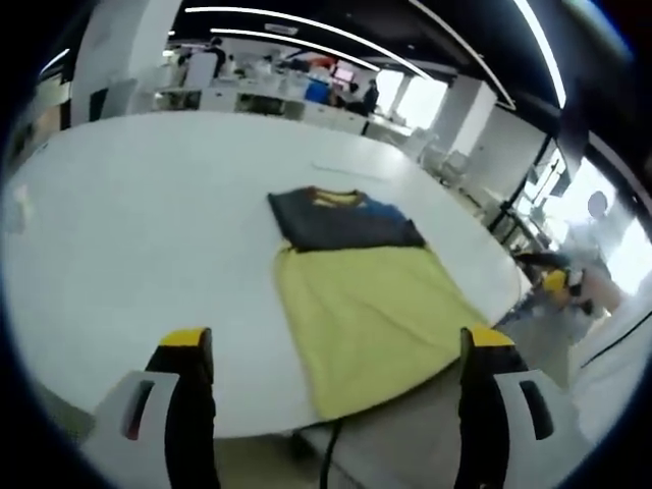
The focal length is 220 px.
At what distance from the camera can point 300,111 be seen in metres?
2.229

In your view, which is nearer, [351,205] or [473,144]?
[351,205]

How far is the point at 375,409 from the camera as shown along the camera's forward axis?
0.189 m

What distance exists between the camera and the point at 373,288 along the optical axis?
1.062ft

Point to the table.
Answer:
[131,233]

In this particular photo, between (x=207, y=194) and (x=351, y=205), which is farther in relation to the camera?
(x=351, y=205)

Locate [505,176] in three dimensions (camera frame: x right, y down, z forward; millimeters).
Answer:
(3885, -1413, 3616)

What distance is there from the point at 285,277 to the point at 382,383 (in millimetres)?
186

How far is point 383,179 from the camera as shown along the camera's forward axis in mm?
727

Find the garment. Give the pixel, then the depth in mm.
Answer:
[351, 275], 328 mm

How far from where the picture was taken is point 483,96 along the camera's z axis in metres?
2.824

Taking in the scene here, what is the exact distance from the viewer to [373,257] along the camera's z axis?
0.381 meters

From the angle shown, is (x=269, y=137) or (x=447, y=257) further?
(x=269, y=137)

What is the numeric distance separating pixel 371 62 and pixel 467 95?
538.1cm

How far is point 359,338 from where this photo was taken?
9.85 inches

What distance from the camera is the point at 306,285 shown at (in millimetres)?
286

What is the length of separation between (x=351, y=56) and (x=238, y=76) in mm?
4907

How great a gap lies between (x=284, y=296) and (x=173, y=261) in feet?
0.539

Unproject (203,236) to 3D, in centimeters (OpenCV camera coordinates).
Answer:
(-19.9, -0.3, 28.5)
